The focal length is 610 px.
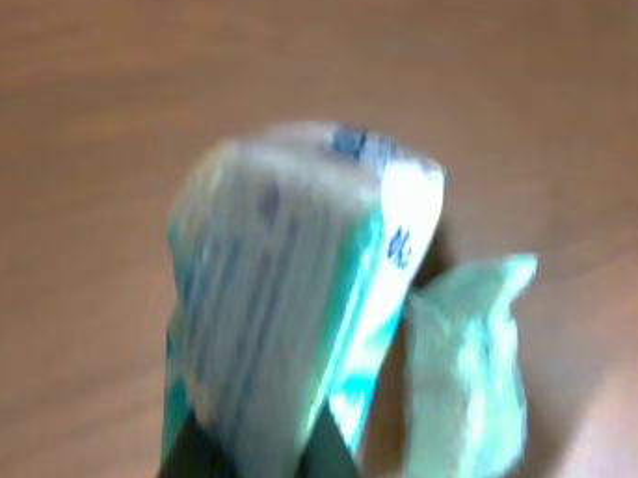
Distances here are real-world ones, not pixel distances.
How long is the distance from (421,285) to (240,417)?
0.810 ft

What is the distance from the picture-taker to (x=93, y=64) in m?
0.226

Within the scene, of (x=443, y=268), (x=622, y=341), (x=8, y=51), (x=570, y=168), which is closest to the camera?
(x=8, y=51)

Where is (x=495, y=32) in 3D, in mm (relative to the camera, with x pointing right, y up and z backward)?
(92, 109, -324)

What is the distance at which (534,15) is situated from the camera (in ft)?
1.104

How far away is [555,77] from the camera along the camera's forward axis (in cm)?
34.8

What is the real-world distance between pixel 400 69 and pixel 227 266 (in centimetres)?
24.5

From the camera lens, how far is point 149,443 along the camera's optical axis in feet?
0.827

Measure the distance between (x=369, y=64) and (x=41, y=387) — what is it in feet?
0.663

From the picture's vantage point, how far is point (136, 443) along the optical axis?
0.818ft

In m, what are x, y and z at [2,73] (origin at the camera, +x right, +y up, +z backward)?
(-0.117, 0.061, -0.211)

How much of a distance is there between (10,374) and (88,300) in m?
0.040

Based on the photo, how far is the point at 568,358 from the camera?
373mm

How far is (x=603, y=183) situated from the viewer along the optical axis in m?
0.375

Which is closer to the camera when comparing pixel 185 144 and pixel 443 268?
pixel 185 144

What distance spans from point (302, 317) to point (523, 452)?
0.335m

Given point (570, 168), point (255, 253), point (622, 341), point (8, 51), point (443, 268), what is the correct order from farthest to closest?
point (622, 341) → point (570, 168) → point (443, 268) → point (8, 51) → point (255, 253)

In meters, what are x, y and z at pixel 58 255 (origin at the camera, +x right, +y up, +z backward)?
(-0.102, -0.007, -0.227)

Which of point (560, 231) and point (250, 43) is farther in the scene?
point (560, 231)

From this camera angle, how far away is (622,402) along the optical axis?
1.322 ft

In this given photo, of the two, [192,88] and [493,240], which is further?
[493,240]

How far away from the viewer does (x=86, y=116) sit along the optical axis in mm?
227

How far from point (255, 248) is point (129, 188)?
0.182 metres
